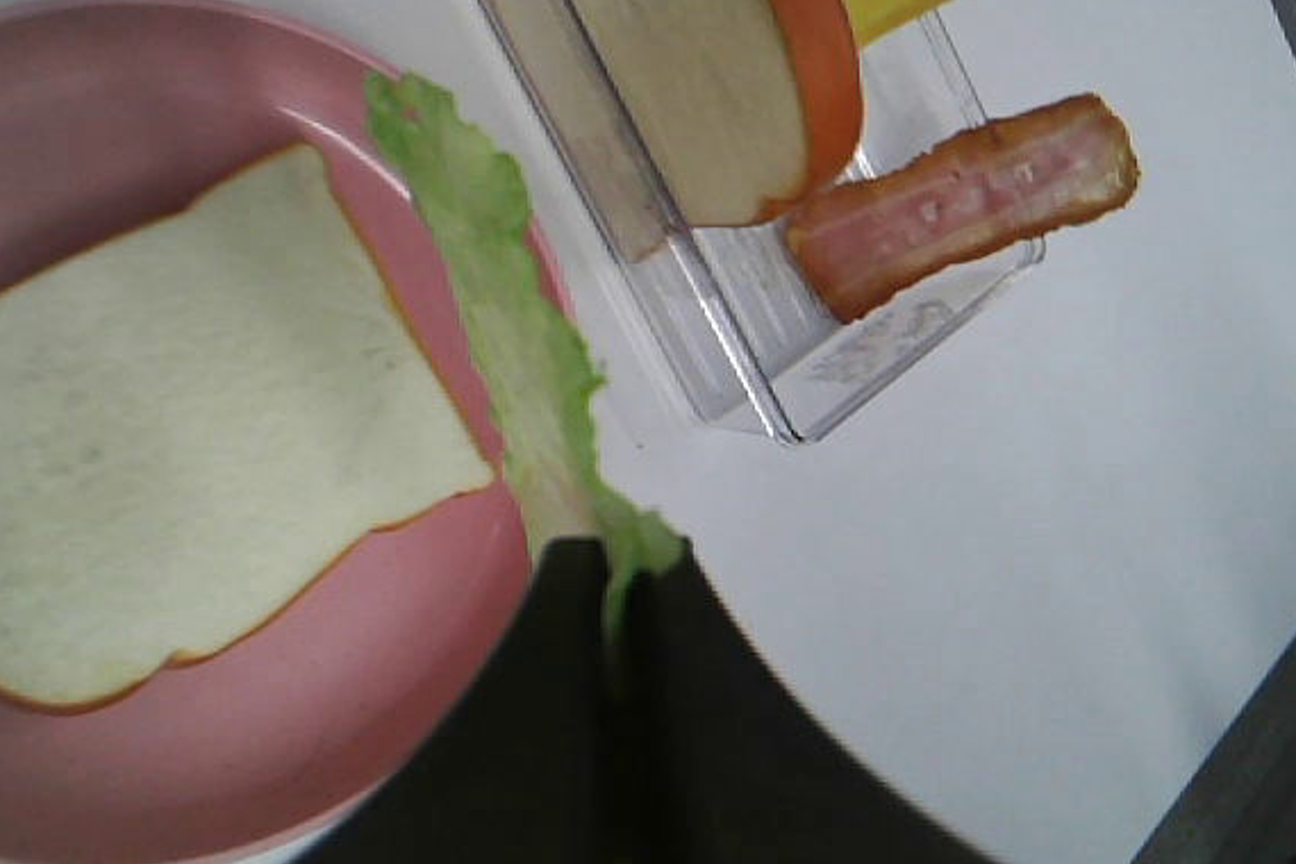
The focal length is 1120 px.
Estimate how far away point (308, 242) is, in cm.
29.7
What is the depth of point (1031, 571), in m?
0.446
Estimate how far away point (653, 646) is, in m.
0.093
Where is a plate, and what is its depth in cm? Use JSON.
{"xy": [55, 123], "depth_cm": 28.4}
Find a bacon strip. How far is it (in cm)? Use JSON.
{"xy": [1040, 169], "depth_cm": 38.1}
